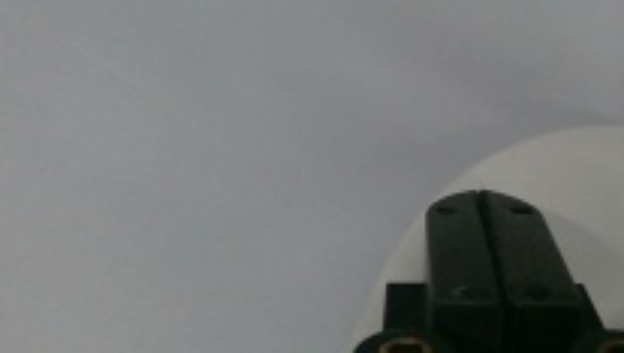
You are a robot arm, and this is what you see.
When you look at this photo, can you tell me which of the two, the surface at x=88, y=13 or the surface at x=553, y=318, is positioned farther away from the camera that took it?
The surface at x=88, y=13.
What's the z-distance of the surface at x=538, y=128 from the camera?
6.0 inches.
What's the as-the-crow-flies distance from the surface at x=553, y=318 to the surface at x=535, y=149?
2.2 inches.
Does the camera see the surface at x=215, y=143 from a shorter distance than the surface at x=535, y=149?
No.
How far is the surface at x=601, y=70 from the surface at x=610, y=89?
0.2 inches.
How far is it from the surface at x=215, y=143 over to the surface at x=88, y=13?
2.0 inches.
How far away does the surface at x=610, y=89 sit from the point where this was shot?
6.1 inches.
